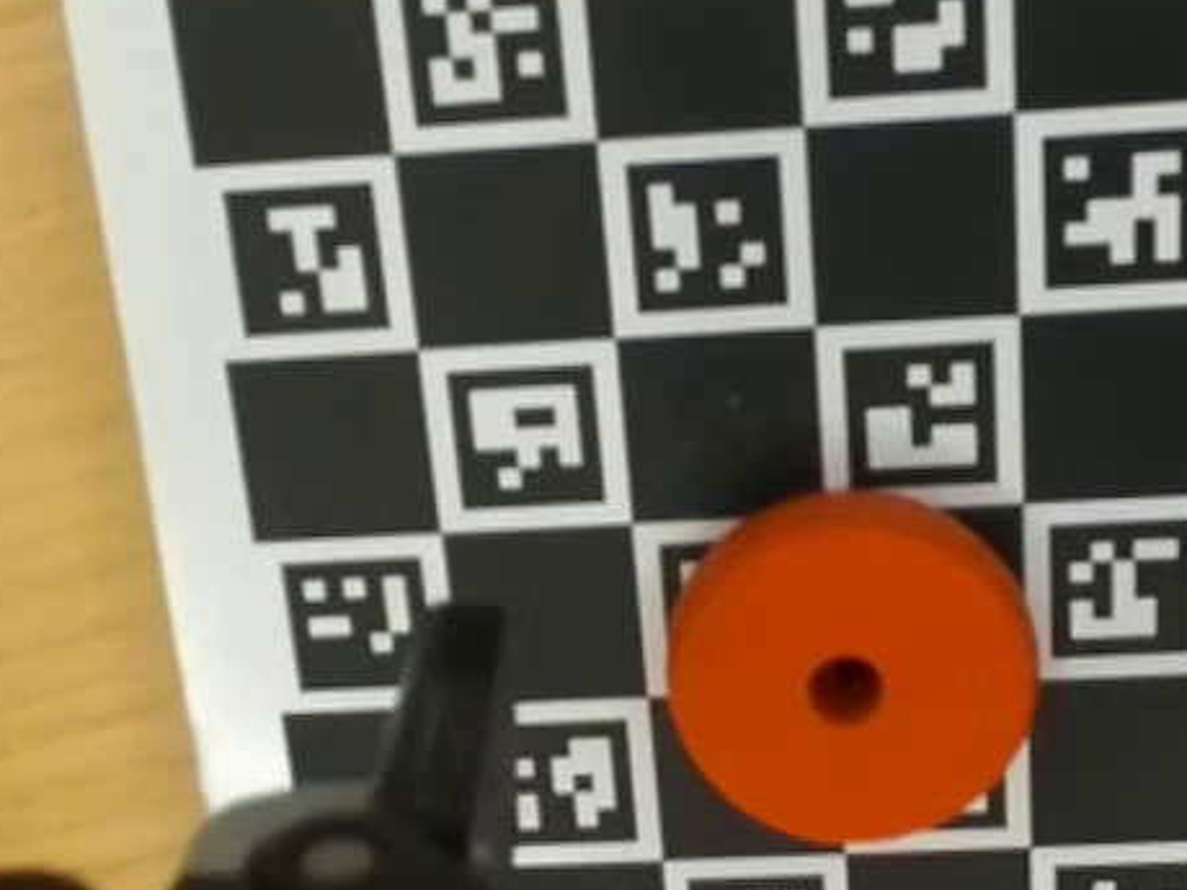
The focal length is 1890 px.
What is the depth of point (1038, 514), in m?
0.19
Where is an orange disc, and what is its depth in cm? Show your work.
Location: (852, 623)
Edges: (667, 668), (1038, 668)
Apparent span = 1038 − 667 = 371 px
Real span ≈ 3.7 cm
Depth = focal length × real span / apparent span = 1890 × 3.7 / 371 = 18.8 cm
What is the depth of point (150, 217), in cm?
18.9
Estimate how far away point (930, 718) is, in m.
0.19
